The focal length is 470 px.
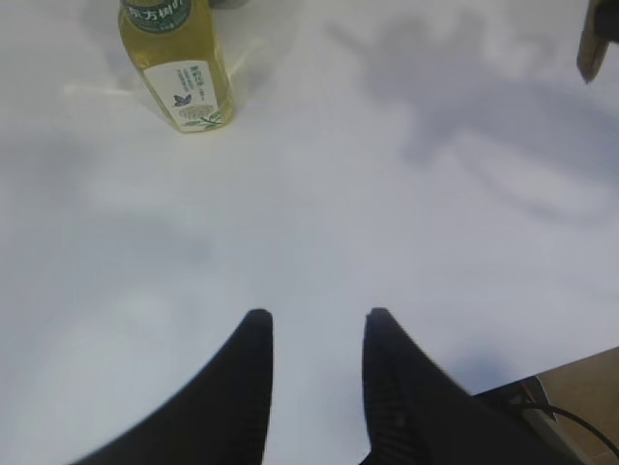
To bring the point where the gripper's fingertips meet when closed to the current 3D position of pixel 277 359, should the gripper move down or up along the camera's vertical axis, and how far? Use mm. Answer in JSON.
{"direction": "down", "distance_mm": 89}

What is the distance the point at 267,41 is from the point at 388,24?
12.1 centimetres

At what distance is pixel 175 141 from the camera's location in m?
0.44

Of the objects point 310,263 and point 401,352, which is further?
point 310,263

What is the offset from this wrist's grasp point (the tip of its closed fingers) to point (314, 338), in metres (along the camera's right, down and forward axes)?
(0.002, 0.073, 0.290)

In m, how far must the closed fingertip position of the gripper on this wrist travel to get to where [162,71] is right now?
0.27

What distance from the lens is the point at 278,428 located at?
395mm

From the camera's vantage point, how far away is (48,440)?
385 millimetres

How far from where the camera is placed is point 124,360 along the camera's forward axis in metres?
0.40

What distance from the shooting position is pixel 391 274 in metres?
0.42

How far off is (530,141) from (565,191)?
5.6 cm

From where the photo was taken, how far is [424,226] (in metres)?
0.43

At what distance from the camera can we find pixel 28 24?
45.6 centimetres

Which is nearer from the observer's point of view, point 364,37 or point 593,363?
point 364,37

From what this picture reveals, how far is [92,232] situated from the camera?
42.0 centimetres

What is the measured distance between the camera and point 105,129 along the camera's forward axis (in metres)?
0.44

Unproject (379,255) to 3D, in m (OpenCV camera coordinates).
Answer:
(0.062, 0.034, 0.427)

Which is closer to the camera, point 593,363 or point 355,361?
point 355,361

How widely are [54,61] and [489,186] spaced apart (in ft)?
1.39

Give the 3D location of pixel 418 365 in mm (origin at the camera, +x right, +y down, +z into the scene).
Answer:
(20, 28, 89)

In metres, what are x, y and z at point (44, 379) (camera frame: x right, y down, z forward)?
(-0.219, 0.133, 0.394)

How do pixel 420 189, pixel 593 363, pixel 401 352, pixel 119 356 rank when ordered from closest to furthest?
1. pixel 401 352
2. pixel 119 356
3. pixel 420 189
4. pixel 593 363

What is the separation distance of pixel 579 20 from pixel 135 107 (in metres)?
0.45

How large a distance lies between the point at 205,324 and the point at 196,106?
18.2cm

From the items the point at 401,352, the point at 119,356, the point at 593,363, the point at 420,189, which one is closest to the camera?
the point at 401,352

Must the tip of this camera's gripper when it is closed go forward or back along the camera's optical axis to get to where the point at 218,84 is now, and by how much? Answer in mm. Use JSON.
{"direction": "forward", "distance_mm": 252}

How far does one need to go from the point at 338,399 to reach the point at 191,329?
138 mm
